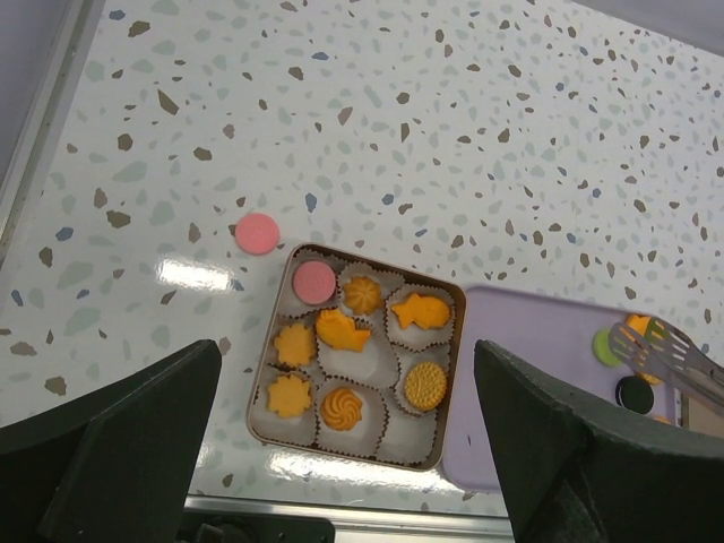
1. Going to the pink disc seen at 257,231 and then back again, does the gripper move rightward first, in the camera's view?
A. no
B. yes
A
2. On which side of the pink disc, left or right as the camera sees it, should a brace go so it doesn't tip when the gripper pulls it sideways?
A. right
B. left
A
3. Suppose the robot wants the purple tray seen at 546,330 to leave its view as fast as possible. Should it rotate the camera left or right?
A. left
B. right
A
